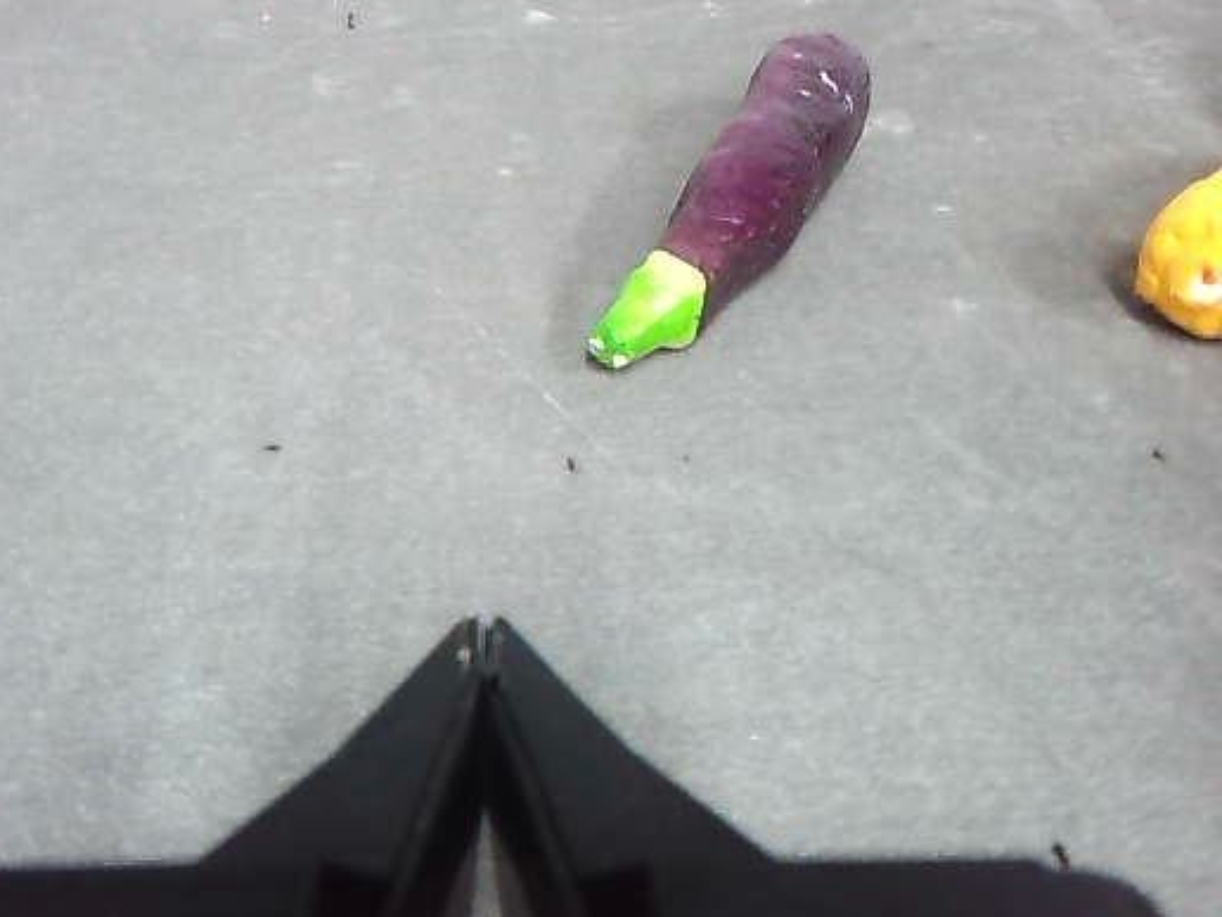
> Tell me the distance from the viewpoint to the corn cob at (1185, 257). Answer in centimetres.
Roughly 29.4 centimetres from the viewpoint.
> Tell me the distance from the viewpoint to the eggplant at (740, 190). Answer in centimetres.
Roughly 30.0 centimetres from the viewpoint.
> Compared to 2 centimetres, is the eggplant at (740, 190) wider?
Yep.
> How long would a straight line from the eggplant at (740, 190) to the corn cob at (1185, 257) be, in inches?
Approximately 4.8 inches.
